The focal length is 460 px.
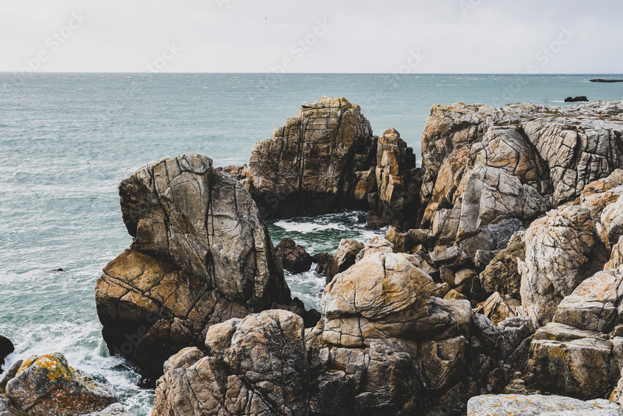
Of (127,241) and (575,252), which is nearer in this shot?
(575,252)

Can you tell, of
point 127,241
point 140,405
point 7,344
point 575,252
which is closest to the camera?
point 575,252

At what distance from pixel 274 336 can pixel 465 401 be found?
6.61 meters

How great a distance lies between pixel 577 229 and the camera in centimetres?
1961

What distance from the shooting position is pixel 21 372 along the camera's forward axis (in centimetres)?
908

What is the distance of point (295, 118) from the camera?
49.9 meters

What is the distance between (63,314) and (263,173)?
79.0 feet

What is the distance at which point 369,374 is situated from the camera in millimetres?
14675

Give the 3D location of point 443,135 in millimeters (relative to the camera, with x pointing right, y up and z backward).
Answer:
(12337, 6729, -42120)

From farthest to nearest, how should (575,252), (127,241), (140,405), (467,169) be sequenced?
(127,241)
(467,169)
(140,405)
(575,252)

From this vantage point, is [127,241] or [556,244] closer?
[556,244]

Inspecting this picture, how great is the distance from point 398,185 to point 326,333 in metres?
29.5

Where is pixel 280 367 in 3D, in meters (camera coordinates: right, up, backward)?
(-0.91, -4.83, -13.87)

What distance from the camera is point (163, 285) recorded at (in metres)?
25.8

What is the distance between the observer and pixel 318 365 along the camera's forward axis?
14993 millimetres

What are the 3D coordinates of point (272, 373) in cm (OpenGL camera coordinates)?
(-115, -498, -1382)

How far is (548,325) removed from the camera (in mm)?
15687

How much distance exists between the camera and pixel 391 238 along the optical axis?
33.2 metres

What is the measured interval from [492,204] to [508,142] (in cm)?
808

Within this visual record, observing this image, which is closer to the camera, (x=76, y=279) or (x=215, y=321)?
(x=215, y=321)

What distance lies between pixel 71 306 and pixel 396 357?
26.0 meters

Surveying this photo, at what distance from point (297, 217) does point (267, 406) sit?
35.9m

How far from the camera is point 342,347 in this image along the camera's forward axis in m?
15.6
